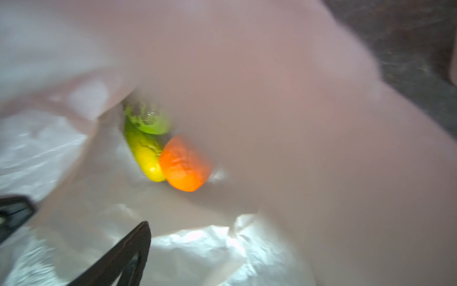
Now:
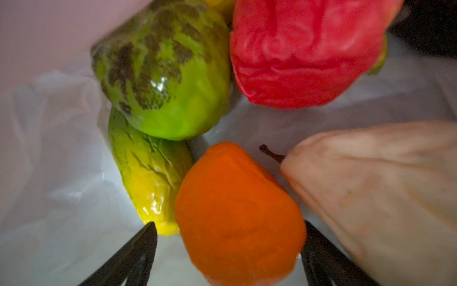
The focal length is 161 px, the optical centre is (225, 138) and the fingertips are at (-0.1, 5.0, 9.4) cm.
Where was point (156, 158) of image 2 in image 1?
[149, 142]
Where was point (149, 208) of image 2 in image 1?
[147, 164]
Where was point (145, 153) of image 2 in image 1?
[144, 140]
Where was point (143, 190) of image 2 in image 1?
[144, 157]
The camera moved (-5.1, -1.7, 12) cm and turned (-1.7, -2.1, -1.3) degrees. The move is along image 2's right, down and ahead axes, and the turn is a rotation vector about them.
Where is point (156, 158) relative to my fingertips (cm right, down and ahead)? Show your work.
Match in image 1: (149, 142)
Lens distortion: small
Corrected for the turn = (149, 142) rotated by (1.7, 2.1, 1.3) degrees = (156, 136)
Parallax in y = 136 - 158 = -22 px
Pixels from centre = 136 - 138 = -2 px
Depth = (focal length × move down - pixels from centre × move ahead) / parallax = (161 × (-1.7) - (-2) × 12) / (-22) = (-273.7 - (-24)) / (-22) = -249.7 / (-22) = 11.3 cm
Right of the camera ≈ -5.0 cm
Down from the camera ≈ 1.3 cm
Offset = (right, down, depth) - fingertips = (-5.0, 1.3, 11.3) - (-0.1, 5.0, 9.4) = (-4.9, -3.7, 1.9) cm
Between the fingers? no
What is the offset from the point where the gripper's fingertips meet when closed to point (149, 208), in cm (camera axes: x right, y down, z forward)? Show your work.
Match in image 1: (147, 164)
Lens distortion: small
Corrected for the turn = (147, 164) rotated by (1.7, 2.1, 1.3) degrees = (154, 157)
Parallax in y = 157 - 208 = -51 px
Pixels from centre = 157 - 138 = 19 px
Depth = (focal length × move down - pixels from centre × move ahead) / parallax = (161 × (-1.7) - 19 × 12) / (-51) = (-273.7 - 228) / (-51) = -501.7 / (-51) = 9.8 cm
Right of the camera ≈ -4.7 cm
Down from the camera ≈ 4.0 cm
Offset = (right, down, depth) - fingertips = (-4.7, 4.0, 9.8) - (-0.1, 5.0, 9.4) = (-4.6, -1.0, 0.4) cm
Between the fingers? maybe
